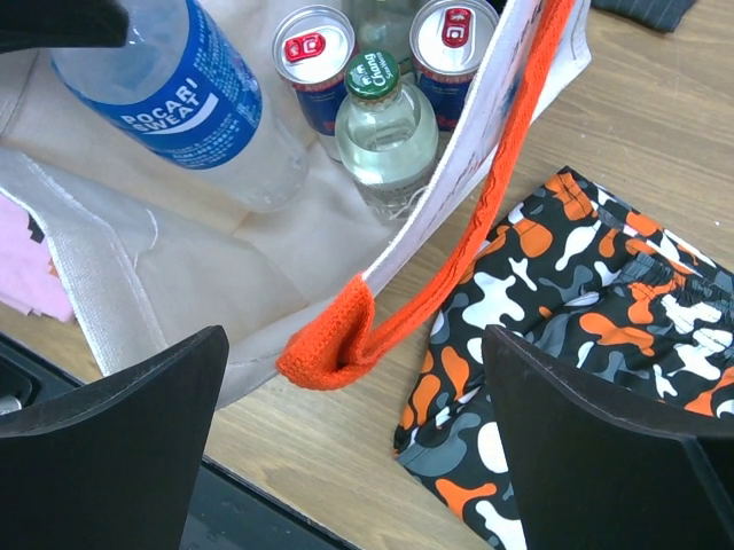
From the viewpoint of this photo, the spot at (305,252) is 387 mm away.
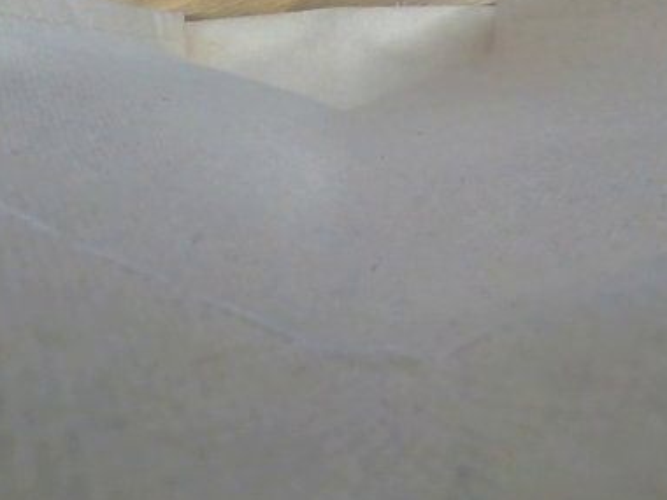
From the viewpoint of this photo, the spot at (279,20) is 253 mm away.
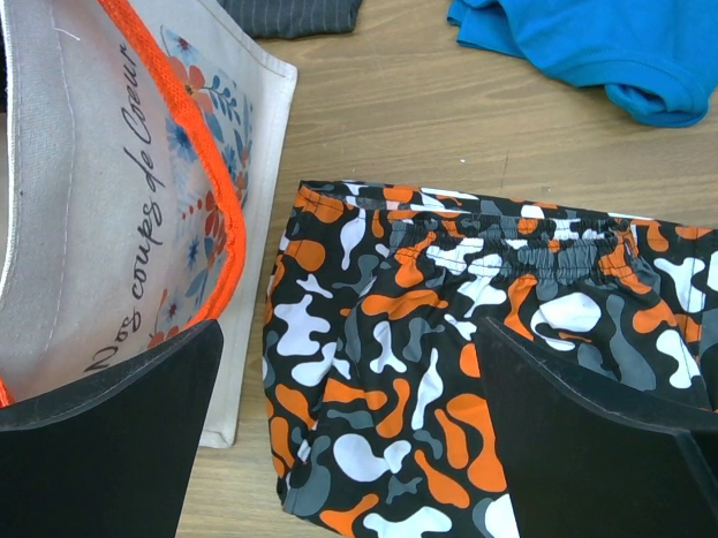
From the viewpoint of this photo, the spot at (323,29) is 407 mm away.
